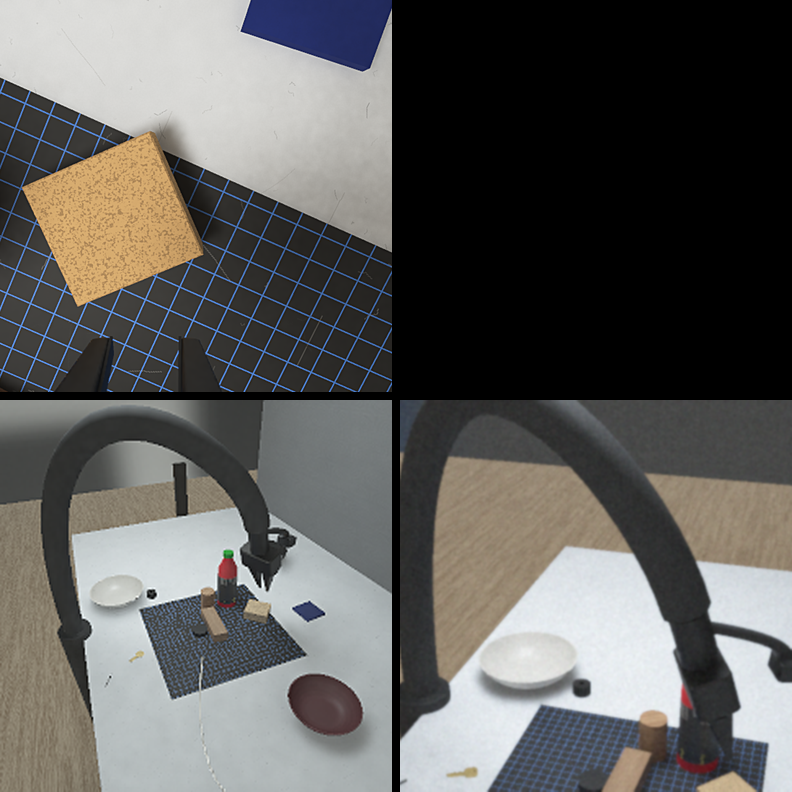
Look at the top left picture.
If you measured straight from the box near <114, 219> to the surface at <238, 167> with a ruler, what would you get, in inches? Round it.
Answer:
3 in
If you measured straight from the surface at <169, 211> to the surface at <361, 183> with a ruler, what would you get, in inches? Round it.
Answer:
4 in
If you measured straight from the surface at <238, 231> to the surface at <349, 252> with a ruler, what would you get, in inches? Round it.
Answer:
2 in
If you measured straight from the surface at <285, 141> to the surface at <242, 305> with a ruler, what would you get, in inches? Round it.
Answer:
4 in
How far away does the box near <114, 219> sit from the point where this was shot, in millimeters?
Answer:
Somewhere near 202 mm.
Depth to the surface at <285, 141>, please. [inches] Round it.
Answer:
Depth: 9 in.
